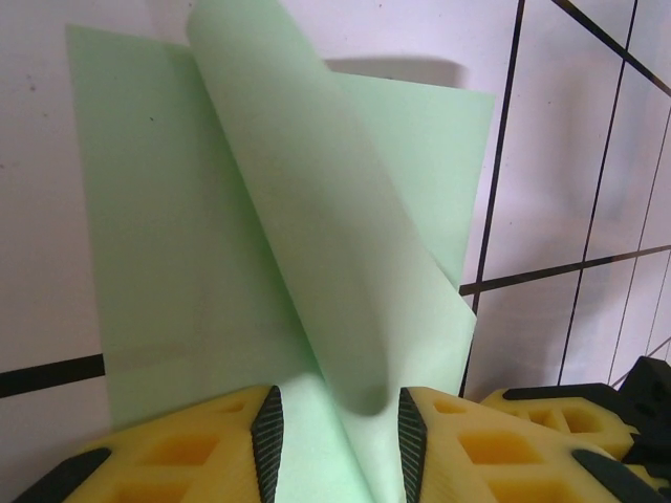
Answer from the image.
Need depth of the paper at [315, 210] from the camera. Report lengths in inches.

3.4

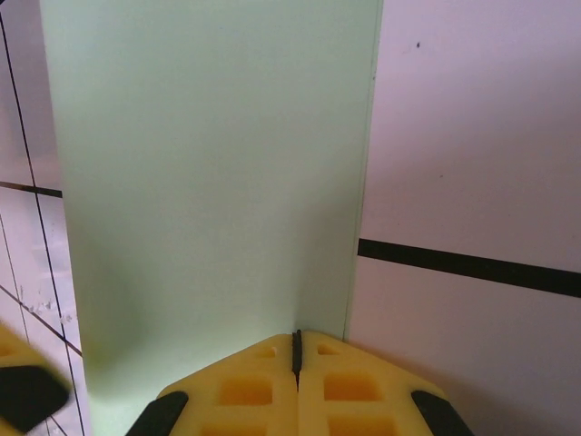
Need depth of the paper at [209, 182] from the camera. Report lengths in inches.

4.1

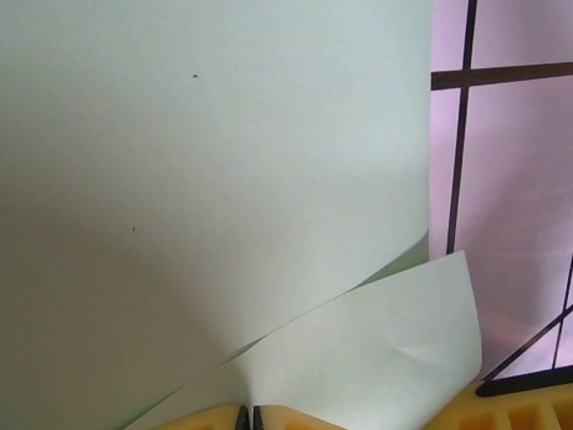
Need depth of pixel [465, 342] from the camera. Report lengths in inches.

5.4

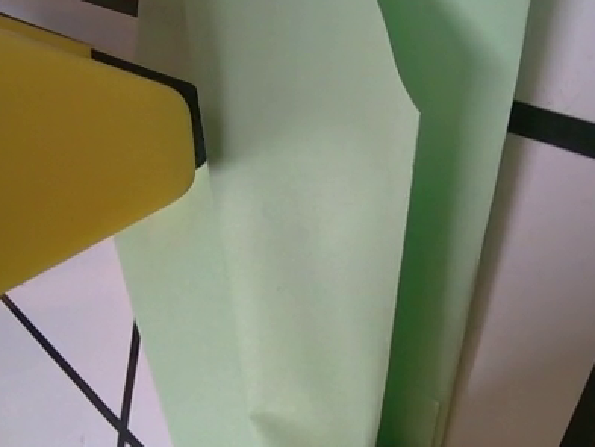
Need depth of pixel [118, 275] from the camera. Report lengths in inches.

5.9

